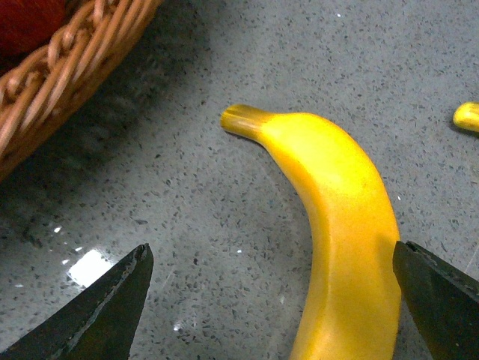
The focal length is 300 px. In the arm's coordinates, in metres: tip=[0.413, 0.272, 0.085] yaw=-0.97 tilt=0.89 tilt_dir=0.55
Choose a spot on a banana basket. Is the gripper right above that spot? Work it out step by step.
Banana basket: pixel (60, 75)
Spot straight below the gripper: (246, 266)
Error right in the image ~ -0.072 m
Error up in the image ~ 0.054 m
Image right, in the arm's axes = (cos(yaw), sin(yaw)) = (cos(-0.97), sin(-0.97)) = (0.565, -0.825)
Image up, in the arm's axes = (-sin(yaw), cos(yaw)) = (0.825, 0.565)
Move = error right * image right + error up * image up = -0.072 * (0.565, -0.825) + 0.054 * (0.825, 0.565) = (0.004, 0.090) m
Target = tip + move = (0.413, 0.272) + (0.004, 0.090) = (0.417, 0.362) m
Distance to move = sqrt(0.004**2 + 0.090**2) = 0.090 m
Lined up (within 0.02 m)? 0.090 >= 0.02, so no
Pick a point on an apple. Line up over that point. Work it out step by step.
Apple: pixel (28, 22)
Spot straight below the gripper: (246, 266)
Error right in the image ~ -0.110 m
Error up in the image ~ 0.105 m
Image right, in the arm's axes = (cos(yaw), sin(yaw)) = (cos(-0.97), sin(-0.97)) = (0.565, -0.825)
Image up, in the arm's axes = (-sin(yaw), cos(yaw)) = (0.825, 0.565)
Move = error right * image right + error up * image up = -0.110 * (0.565, -0.825) + 0.105 * (0.825, 0.565) = (0.024, 0.150) m
Target = tip + move = (0.413, 0.272) + (0.024, 0.150) = (0.437, 0.422) m
Distance to move = sqrt(0.024**2 + 0.150**2) = 0.152 m
Lined up to begin with (within 0.02 m)? 0.152 >= 0.02, so no
